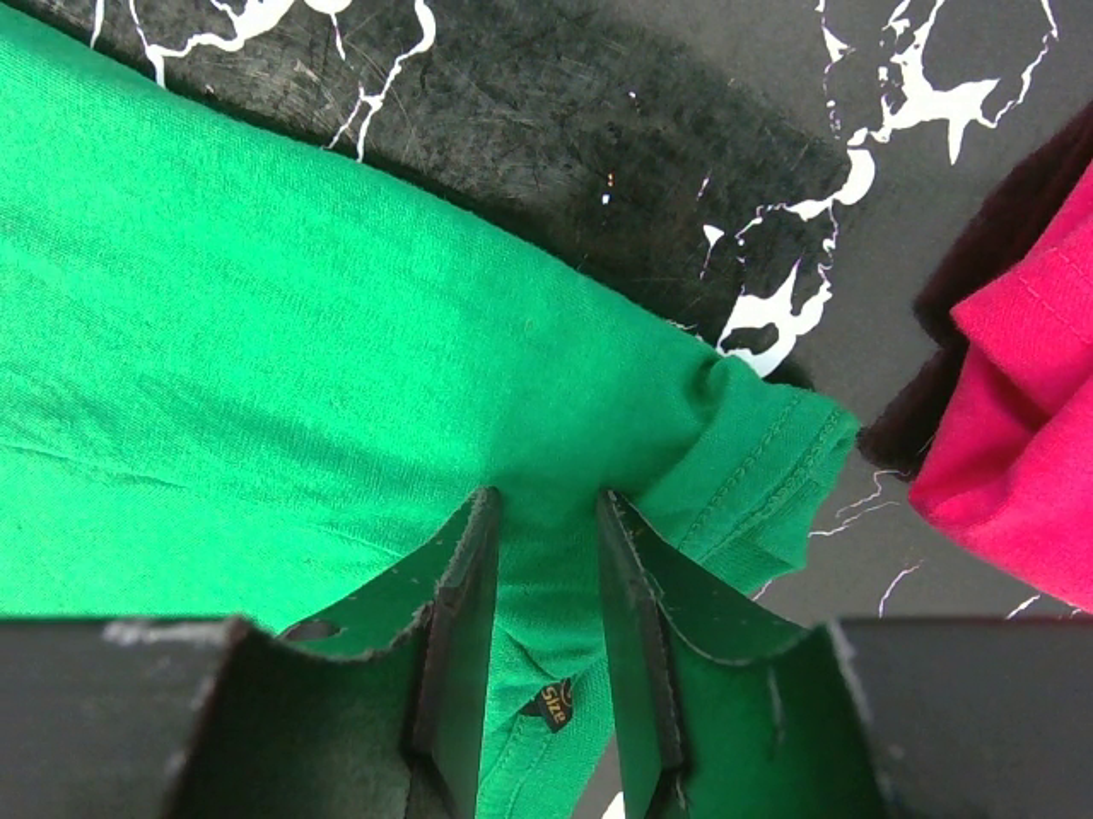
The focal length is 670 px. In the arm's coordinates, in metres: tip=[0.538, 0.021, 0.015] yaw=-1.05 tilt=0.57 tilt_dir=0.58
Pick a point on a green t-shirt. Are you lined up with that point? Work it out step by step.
Green t-shirt: pixel (270, 354)
Spot straight below the gripper: (545, 503)
Gap right in the picture ≈ -0.058 m
Gap up in the picture ≈ 0.035 m
Picture right, in the arm's axes = (cos(yaw), sin(yaw)) = (cos(-1.05), sin(-1.05)) = (0.498, -0.867)
Picture up, in the arm's axes = (-sin(yaw), cos(yaw)) = (0.867, 0.498)
Move = gap right * picture right + gap up * picture up = -0.058 * (0.498, -0.867) + 0.035 * (0.867, 0.498) = (0.001, 0.068) m
Target = tip + move = (0.538, 0.021) + (0.001, 0.068) = (0.539, 0.089) m
Distance to move = sqrt(0.001^2 + 0.068^2) = 0.068 m
Lined up (within 0.02 m)? 0.068 >= 0.02, so no
